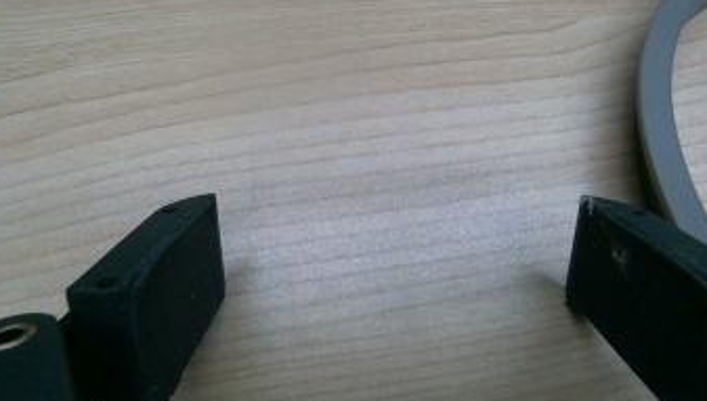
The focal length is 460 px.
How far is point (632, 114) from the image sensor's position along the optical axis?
0.126m

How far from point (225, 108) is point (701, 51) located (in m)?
0.143

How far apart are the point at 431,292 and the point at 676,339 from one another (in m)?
0.047

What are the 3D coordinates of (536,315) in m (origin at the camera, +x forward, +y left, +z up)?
(0.099, -0.040, -0.025)

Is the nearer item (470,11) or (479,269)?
(479,269)

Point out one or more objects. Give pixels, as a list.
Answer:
- ring (663, 124)

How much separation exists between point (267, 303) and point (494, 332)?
5.0 cm

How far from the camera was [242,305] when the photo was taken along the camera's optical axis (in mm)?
101

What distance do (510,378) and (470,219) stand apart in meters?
0.036

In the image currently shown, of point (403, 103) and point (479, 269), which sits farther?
point (403, 103)

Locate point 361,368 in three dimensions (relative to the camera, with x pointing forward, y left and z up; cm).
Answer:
(9.4, -0.2, -3.5)

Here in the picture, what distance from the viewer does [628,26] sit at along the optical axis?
5.62 inches

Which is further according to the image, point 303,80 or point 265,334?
point 303,80

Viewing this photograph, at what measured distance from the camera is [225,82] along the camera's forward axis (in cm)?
13.2

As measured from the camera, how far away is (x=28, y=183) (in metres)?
0.116

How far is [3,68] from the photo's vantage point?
0.442 feet

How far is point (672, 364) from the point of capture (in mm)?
66

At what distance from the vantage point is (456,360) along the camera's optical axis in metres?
0.095
